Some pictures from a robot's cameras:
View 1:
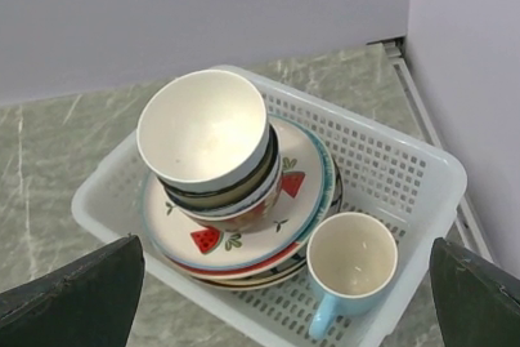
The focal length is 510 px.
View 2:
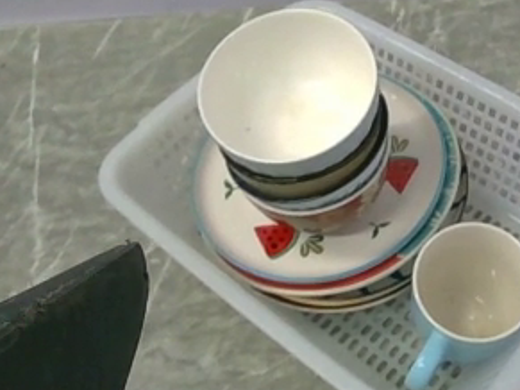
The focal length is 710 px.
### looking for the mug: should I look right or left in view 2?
Right

